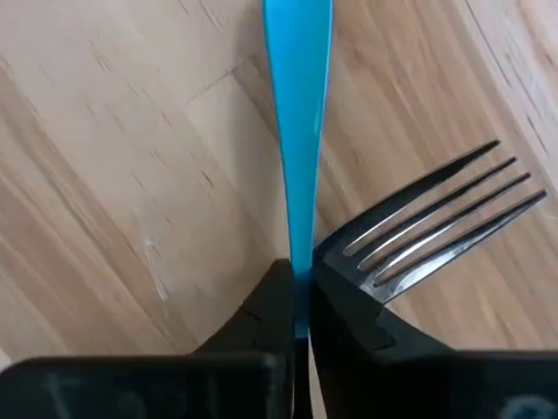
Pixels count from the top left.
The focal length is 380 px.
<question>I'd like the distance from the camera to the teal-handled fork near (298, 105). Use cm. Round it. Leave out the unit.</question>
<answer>9</answer>
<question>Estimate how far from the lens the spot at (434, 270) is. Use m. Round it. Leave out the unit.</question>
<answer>0.11</answer>
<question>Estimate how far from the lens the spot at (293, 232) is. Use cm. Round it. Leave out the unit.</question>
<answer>9</answer>
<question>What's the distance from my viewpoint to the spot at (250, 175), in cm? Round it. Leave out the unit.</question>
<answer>10</answer>
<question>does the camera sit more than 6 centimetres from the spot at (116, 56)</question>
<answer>Yes</answer>
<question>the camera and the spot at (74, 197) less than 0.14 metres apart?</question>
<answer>Yes</answer>
